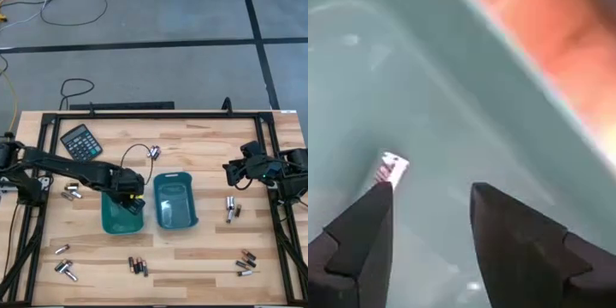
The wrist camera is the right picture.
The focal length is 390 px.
the small silvery battery at pixel [390, 169] observed depth ... 15.4 cm.
the point at [350, 296] depth from viewpoint ... 5.9 cm.
measured depth of the point at [435, 44] ... 15.2 cm.
